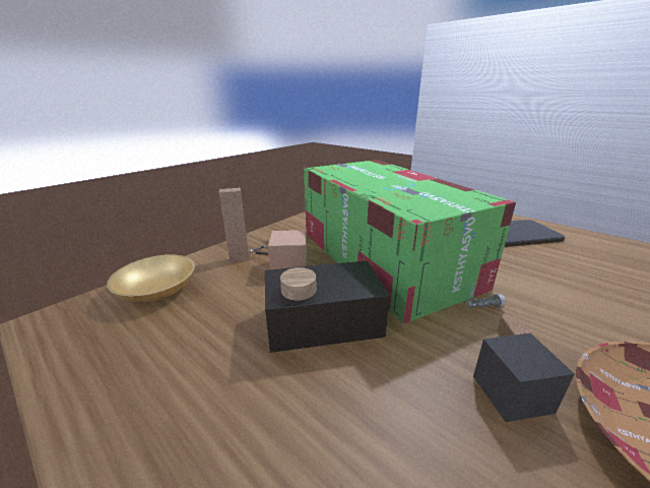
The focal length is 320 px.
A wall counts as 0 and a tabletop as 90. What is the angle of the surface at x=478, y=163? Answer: 0 degrees
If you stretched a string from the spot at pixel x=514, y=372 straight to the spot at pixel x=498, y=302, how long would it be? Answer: 13.8 centimetres
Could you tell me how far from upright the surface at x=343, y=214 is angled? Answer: 0 degrees
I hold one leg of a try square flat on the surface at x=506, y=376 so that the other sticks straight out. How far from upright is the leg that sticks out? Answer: 90 degrees
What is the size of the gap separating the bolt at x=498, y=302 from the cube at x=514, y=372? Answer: 7.8 centimetres
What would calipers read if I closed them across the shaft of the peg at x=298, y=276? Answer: 3.2 centimetres
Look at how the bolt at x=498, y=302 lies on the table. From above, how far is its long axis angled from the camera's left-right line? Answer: 8 degrees
